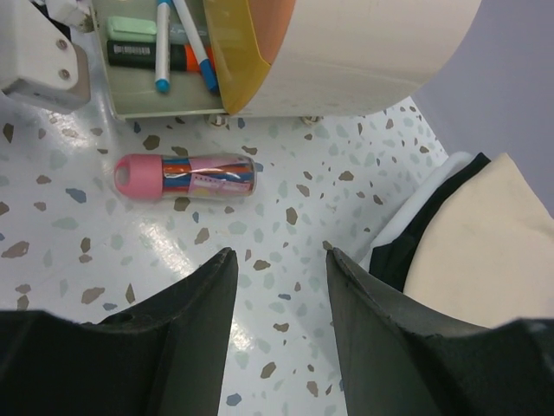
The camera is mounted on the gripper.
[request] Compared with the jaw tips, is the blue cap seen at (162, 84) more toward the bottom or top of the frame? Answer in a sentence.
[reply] The blue cap seen at (162, 84) is closer to the top edge than the jaw tips.
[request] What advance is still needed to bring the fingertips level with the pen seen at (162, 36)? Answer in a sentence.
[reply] The forward offset of the pen seen at (162, 36) from the gripper's fingertips along the gripper's pointing direction is 264 mm.
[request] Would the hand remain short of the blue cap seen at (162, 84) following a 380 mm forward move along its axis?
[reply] no
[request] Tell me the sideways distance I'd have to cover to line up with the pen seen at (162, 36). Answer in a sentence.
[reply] Laterally, the pen seen at (162, 36) lies away from the gripper tips by 119 mm left.
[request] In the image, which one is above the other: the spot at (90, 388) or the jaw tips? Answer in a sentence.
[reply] The jaw tips appear above the spot at (90, 388) in the image.
